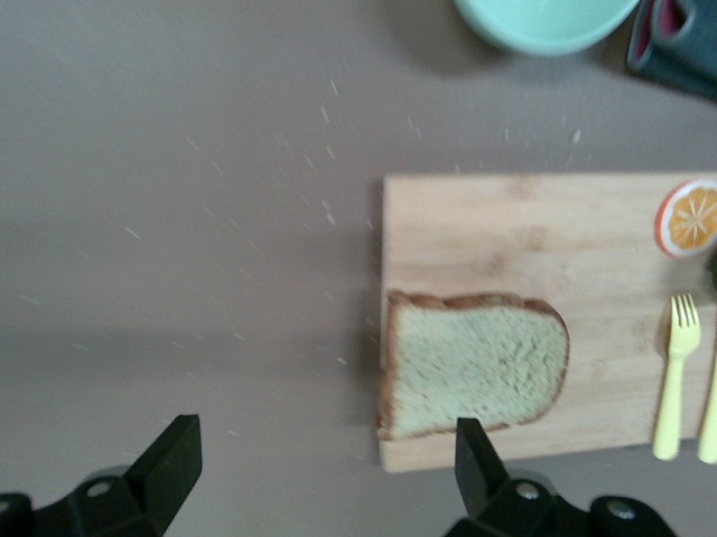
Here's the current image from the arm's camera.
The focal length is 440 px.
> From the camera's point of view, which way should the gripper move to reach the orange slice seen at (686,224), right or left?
right
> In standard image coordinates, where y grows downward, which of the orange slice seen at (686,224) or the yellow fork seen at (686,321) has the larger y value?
the yellow fork
